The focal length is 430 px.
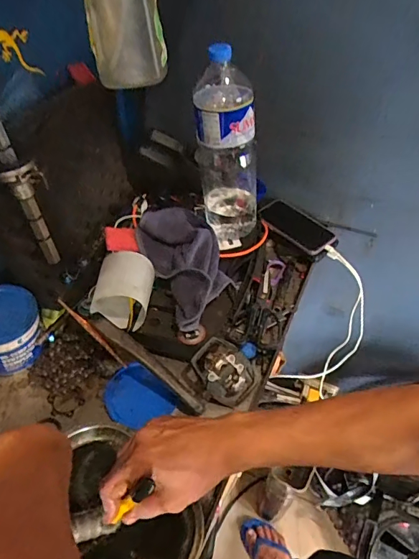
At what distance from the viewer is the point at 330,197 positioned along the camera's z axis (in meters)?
0.92

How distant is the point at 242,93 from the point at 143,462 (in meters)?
0.54

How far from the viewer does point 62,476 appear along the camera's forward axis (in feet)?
0.89

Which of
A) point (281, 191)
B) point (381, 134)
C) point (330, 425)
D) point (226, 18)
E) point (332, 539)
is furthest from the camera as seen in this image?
point (332, 539)

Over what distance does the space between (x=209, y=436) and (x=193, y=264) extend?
12.75 inches

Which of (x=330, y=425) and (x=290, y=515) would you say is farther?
(x=290, y=515)

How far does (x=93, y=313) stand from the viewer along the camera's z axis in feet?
2.00

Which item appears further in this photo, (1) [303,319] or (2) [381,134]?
(1) [303,319]

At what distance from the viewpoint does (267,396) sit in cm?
111.8

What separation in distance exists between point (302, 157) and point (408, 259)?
0.30 meters

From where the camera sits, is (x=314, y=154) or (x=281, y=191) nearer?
(x=314, y=154)

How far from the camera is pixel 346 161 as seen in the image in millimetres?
817

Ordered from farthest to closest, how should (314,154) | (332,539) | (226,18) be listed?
(332,539)
(314,154)
(226,18)

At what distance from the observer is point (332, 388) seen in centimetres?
123.0

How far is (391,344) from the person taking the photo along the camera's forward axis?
3.331ft

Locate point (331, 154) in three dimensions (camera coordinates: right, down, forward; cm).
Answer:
(22.7, -23.3, 80.4)

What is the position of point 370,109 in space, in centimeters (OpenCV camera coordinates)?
(25.1, -26.5, 67.3)

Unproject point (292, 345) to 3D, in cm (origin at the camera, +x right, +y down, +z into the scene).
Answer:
(22.2, 17.8, 115.7)

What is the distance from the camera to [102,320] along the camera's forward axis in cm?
60.2

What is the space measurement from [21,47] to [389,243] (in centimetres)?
72.6

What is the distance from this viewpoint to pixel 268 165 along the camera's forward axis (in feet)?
2.96

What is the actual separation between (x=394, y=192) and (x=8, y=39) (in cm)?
70.3

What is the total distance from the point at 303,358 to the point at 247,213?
54.6 cm
